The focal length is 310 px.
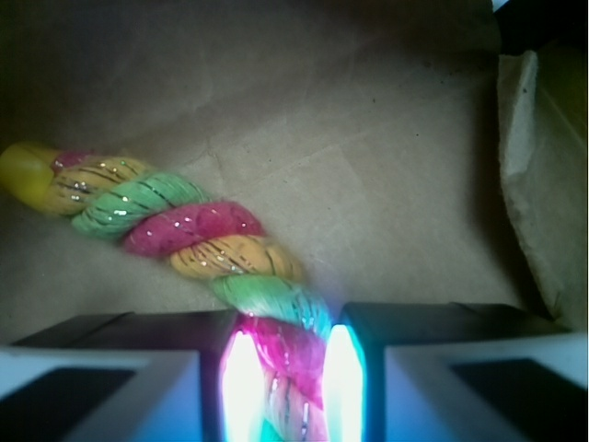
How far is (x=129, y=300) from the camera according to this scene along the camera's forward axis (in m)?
0.065

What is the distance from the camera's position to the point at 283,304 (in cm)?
6.4

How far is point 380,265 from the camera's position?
6.9 centimetres

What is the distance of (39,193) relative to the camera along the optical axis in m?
0.062

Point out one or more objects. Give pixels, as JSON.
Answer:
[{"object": "multicolored rope", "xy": [193, 230]}]

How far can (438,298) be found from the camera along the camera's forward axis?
0.220ft

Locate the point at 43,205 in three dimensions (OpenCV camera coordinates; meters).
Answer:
(-0.052, -0.004, 0.063)

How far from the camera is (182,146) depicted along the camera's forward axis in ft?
0.234

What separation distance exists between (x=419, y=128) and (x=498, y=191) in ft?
0.085

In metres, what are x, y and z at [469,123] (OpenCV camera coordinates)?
(0.052, -0.028, 0.080)

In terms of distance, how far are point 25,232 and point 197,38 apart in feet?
0.194

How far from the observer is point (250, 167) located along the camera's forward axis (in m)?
0.074

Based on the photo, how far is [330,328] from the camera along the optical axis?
0.215 ft

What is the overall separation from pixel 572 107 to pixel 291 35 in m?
0.081

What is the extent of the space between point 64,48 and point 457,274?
3.78 inches
